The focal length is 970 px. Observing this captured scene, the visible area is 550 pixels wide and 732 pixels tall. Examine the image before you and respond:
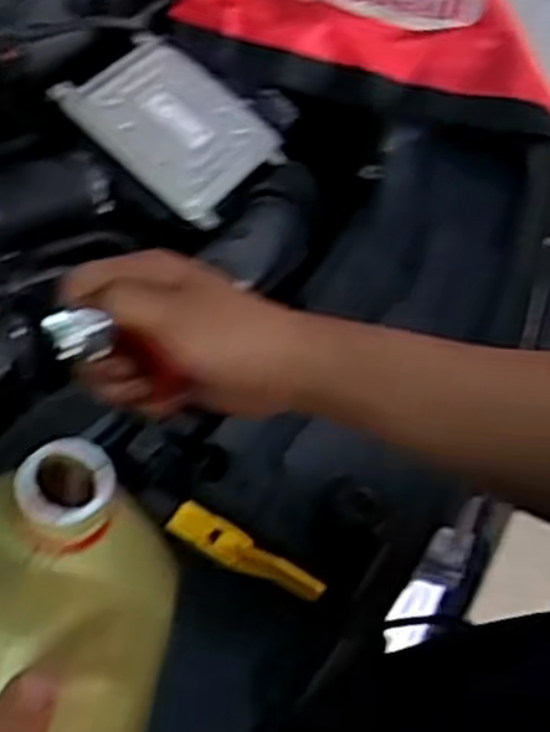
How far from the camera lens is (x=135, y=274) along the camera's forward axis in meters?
0.489

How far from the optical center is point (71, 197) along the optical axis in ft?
3.047

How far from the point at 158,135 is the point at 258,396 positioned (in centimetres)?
52.6

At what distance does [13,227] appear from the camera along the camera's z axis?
86.6 centimetres

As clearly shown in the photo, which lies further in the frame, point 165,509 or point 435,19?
point 435,19

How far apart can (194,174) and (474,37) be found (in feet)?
1.135

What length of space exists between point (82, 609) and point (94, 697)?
40 mm

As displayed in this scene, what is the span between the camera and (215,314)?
1.559 ft

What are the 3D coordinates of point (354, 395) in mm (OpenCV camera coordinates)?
(39, 14, 498)

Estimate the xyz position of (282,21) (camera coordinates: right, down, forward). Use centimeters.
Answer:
(0.8, -37.6, 103.9)

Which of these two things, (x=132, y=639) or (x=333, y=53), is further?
(x=333, y=53)

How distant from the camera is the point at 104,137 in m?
0.926

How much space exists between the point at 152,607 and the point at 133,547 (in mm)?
29

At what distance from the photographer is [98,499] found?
0.409 meters

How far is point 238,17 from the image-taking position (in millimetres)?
1029

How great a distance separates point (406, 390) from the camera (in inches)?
19.74

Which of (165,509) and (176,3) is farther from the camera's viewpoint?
(176,3)

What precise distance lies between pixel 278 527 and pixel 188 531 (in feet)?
0.214

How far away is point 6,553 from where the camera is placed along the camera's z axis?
409 millimetres

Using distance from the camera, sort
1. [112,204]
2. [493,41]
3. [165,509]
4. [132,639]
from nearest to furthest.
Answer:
1. [132,639]
2. [165,509]
3. [112,204]
4. [493,41]

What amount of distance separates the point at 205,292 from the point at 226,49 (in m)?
0.629

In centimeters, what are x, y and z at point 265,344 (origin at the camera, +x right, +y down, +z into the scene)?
(-0.5, -1.1, 47.6)

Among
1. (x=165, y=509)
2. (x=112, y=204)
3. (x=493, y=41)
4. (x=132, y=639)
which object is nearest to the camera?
(x=132, y=639)
